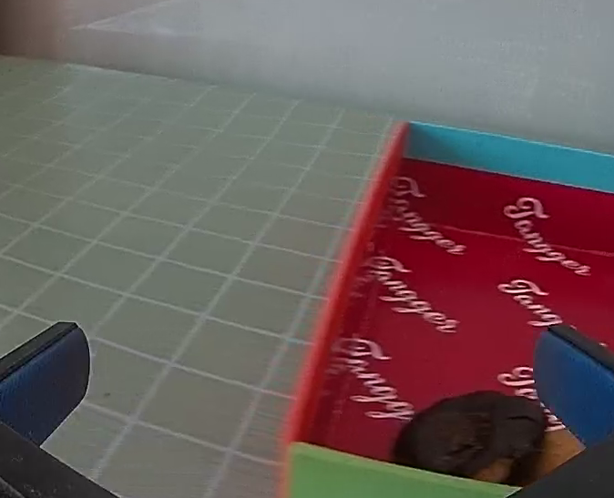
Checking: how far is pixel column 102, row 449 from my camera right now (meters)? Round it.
0.22m
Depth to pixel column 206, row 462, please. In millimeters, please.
218mm
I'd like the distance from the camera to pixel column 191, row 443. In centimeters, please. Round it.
22cm
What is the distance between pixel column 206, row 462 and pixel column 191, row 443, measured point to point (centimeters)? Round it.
1cm
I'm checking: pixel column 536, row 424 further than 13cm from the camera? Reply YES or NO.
YES
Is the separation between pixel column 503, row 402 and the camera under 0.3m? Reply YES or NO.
YES
